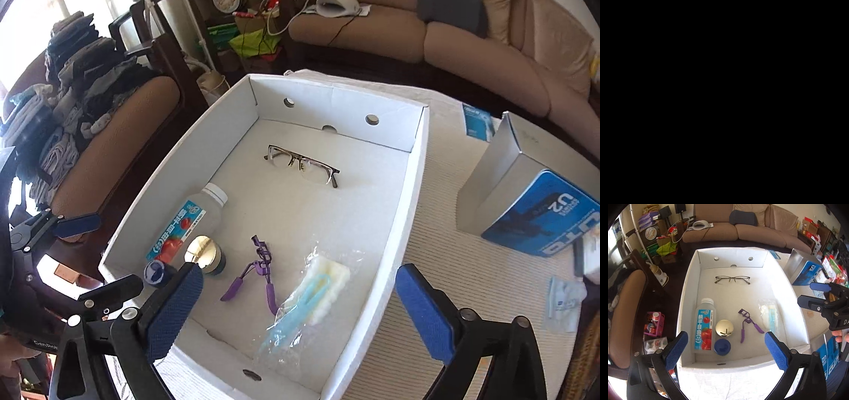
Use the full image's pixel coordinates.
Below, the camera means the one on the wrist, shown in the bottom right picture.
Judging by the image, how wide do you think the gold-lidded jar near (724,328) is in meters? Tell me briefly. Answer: I'd estimate 0.048 metres.
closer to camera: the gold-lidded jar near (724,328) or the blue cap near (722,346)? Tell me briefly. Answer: Pretty sure it's the blue cap.
